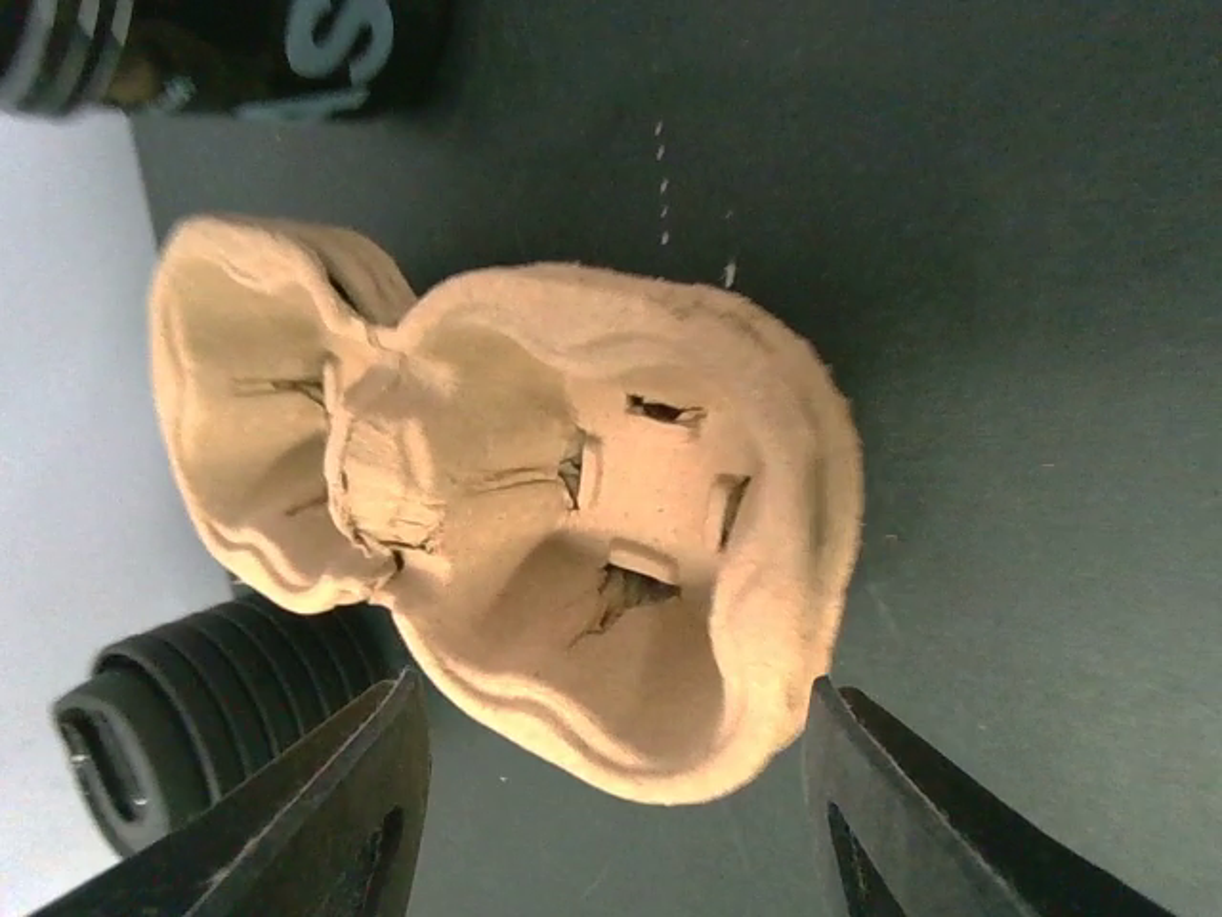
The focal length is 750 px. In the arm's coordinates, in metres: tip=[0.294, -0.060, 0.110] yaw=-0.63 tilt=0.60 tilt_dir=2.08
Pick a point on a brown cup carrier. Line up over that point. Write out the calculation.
Brown cup carrier: pixel (587, 472)
Spot straight below the gripper: (745, 611)
Offset right in the picture ≈ -0.059 m
Offset up in the picture ≈ 0.010 m
Picture right, in the arm's axes = (cos(yaw), sin(yaw)) = (cos(-0.63), sin(-0.63)) = (0.808, -0.589)
Picture up, in the arm's axes = (-sin(yaw), cos(yaw)) = (0.589, 0.808)
Move = offset right · picture right + offset up · picture up = -0.059 · (0.808, -0.589) + 0.010 · (0.589, 0.808) = (-0.042, 0.043) m
Goal = tip + move = (0.294, -0.060) + (-0.042, 0.043) = (0.252, -0.017) m
Length of the move = √((-0.042)² + 0.043²) = 0.060 m
Lined up to begin with (within 0.02 m)? 0.060 ≥ 0.02, so no
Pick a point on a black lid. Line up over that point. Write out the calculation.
Black lid: pixel (62, 46)
Spot straight below the gripper: (745, 611)
Offset right in the picture ≈ -0.133 m
Offset up in the picture ≈ 0.102 m
Picture right, in the arm's axes = (cos(yaw), sin(yaw)) = (cos(-0.63), sin(-0.63)) = (0.808, -0.589)
Picture up, in the arm's axes = (-sin(yaw), cos(yaw)) = (0.589, 0.808)
Move = offset right · picture right + offset up · picture up = -0.133 · (0.808, -0.589) + 0.102 · (0.589, 0.808) = (-0.047, 0.161) m
Goal = tip + move = (0.294, -0.060) + (-0.047, 0.161) = (0.247, 0.101) m
Length of the move = √((-0.047)² + 0.161²) = 0.168 m
Lined up to begin with (within 0.02 m)? 0.168 ≥ 0.02, so no
